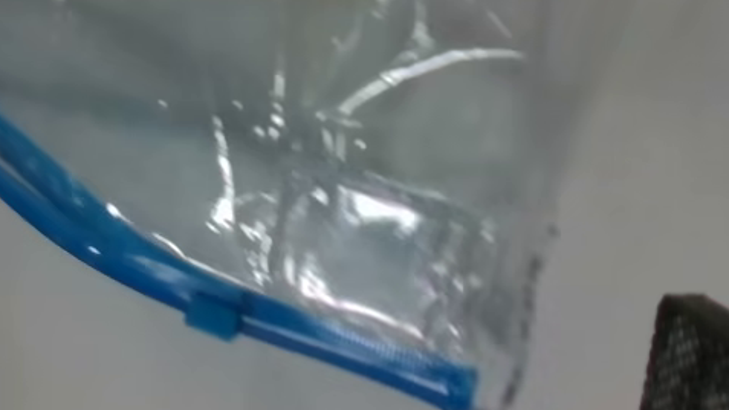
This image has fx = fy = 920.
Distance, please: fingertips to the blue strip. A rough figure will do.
0.09m
